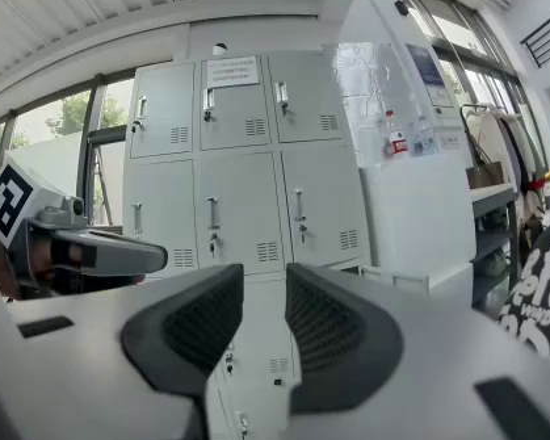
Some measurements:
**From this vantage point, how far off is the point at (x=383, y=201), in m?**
0.678 m

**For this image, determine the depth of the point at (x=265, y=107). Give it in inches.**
26.5 in

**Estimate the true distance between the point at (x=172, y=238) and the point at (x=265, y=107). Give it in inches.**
23.6 in

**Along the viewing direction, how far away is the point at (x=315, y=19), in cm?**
115.4 cm

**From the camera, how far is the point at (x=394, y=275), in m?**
0.601 m

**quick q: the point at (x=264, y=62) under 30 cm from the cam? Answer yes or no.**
no

